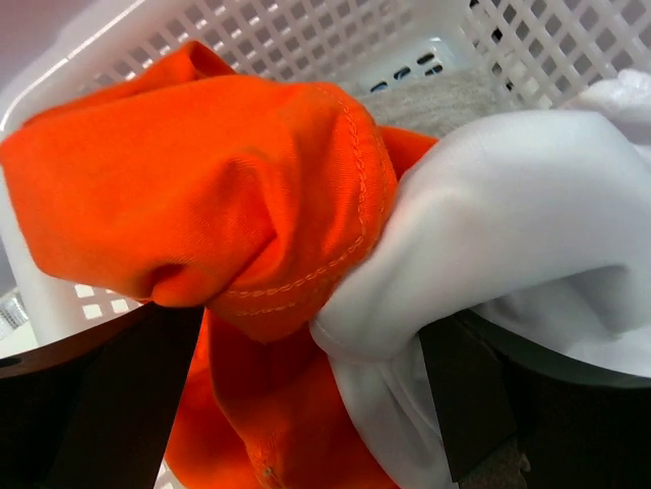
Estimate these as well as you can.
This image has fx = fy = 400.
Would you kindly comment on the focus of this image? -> The image is a little soft, but the folds and stitching can still be made out.
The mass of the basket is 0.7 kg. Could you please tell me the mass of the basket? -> The mass of the basket is 0.7 kg.
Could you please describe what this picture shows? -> Orange and white fabric items lie in a white plastic basket with a lattice of holes, with some grey fabric behind them and dark gripper fingers at the lower edges.
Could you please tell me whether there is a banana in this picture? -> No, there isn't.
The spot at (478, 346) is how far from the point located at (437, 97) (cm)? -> 17.0 cm
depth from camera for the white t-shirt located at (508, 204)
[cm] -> 9.1 cm
